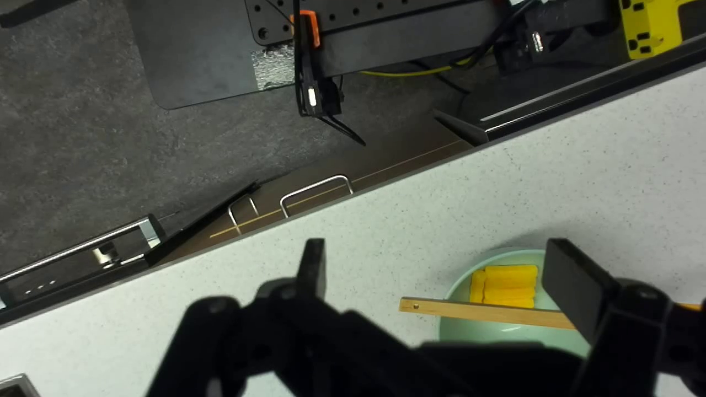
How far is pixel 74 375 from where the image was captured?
56.8 centimetres

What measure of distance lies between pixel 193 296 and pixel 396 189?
0.292 metres

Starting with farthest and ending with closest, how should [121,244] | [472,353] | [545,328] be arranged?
[121,244]
[545,328]
[472,353]

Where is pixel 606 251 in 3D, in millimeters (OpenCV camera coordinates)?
(265, 54, 424)

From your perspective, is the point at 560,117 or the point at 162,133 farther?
the point at 162,133

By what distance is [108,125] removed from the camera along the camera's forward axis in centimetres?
140.4

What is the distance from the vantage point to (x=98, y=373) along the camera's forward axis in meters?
0.563

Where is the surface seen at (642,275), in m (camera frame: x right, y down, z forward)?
(0.304, 0.081, 0.427)

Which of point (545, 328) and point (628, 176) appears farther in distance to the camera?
point (545, 328)

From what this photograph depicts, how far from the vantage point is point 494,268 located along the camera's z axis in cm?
42.6

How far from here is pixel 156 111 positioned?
137.2cm

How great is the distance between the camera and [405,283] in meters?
0.475

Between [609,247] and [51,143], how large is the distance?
67.14 inches

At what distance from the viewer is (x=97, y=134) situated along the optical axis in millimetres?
1416

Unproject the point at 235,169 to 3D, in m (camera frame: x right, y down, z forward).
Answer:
(-0.414, -0.104, 1.406)

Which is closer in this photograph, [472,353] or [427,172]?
[472,353]

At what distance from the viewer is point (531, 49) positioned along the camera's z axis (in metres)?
0.373

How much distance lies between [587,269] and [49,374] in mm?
707

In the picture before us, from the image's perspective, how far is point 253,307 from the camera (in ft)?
0.383

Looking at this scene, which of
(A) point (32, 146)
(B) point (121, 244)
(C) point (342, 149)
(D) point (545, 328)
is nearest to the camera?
(D) point (545, 328)

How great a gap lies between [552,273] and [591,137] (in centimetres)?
30.4

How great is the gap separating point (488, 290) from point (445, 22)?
0.281 meters

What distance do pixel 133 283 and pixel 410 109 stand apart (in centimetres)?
90.1
